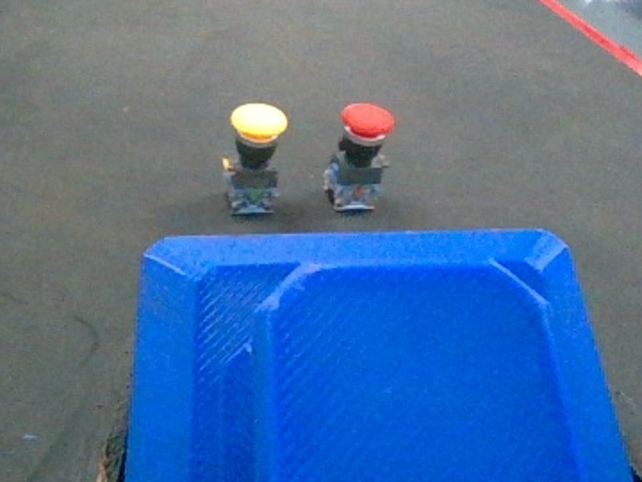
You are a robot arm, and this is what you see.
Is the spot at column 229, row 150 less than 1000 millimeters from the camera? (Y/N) Y
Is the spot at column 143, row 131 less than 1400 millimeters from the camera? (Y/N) Y
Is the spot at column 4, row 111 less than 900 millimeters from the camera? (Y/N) Y
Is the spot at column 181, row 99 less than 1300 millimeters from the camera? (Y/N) Y
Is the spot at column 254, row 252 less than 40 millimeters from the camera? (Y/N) N
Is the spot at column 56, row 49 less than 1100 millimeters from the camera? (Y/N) Y
